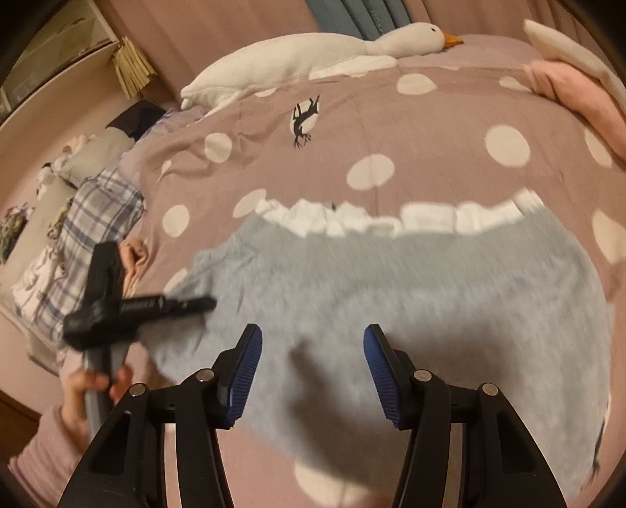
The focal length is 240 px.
- Camera distance of the spot at [270, 407] in centimetres?
= 16.3
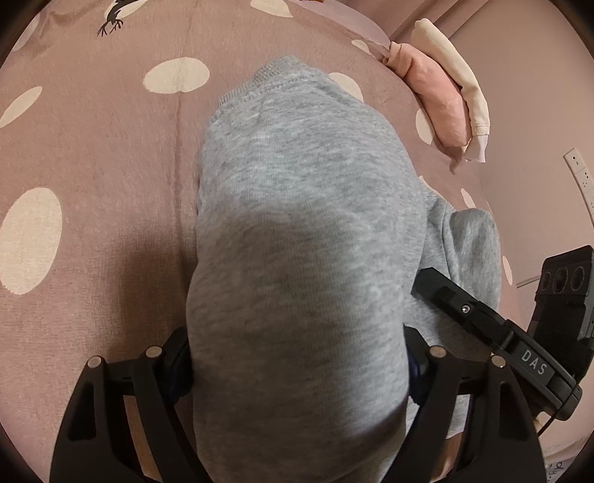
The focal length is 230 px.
- Camera distance of the spot at [339, 206] in centimetres?
= 8.1
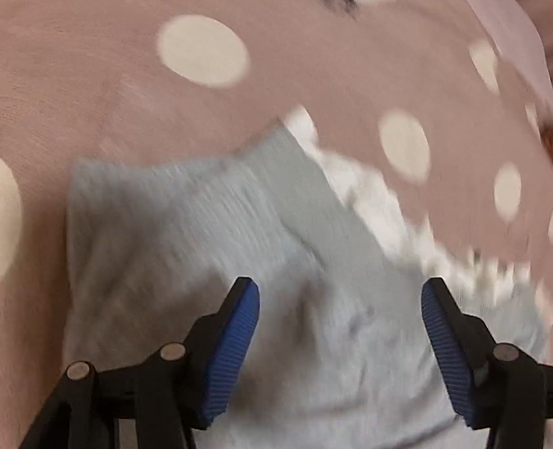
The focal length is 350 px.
- Camera distance of the spot at [160, 304] in centimetres?
= 13.9
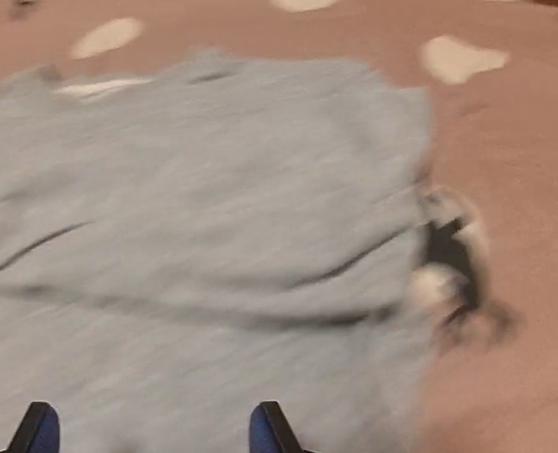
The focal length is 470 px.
- Camera distance of the spot at [165, 219] in centimetres?
= 21.9
